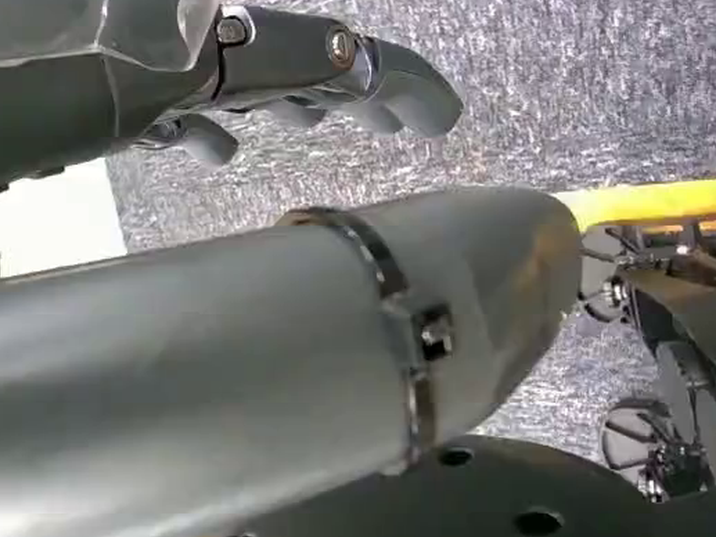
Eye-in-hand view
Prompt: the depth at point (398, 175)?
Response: 637 millimeters

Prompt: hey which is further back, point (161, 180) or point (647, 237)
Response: Point (161, 180)

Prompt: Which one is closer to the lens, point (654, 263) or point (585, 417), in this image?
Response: Point (654, 263)

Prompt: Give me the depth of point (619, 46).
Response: 499 millimeters

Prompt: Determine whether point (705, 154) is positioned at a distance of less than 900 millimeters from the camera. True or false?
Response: True

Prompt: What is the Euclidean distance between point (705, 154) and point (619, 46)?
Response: 107 millimeters

